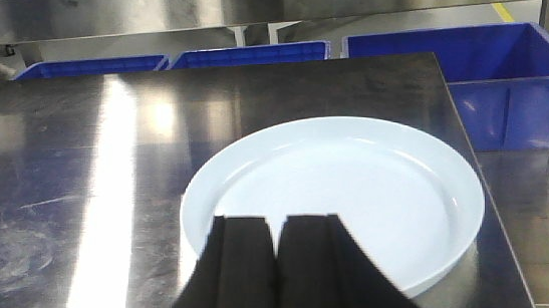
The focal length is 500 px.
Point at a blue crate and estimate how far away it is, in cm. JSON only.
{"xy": [515, 81], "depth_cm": 99.8}
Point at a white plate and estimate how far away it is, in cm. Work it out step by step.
Position in the image: (407, 197)
Edge pixels: (200, 169), (480, 224)
Size in pixels = √((480 − 200)² + (224 − 169)²) = 285 px
True size ≈ 18.3 cm
Distance from the camera = focal length × true size / size in pixels = 500 × 18.3 / 285 = 32.1 cm
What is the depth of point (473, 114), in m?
1.049
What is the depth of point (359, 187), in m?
0.341
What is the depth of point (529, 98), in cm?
101.6
